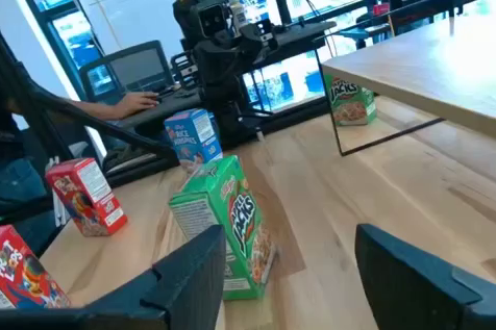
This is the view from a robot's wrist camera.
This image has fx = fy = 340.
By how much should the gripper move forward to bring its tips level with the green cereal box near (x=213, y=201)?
Roughly 152 mm.
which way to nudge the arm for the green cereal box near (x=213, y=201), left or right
Left.
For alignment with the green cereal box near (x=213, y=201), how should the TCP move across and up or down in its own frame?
50 mm left, then 56 mm down.
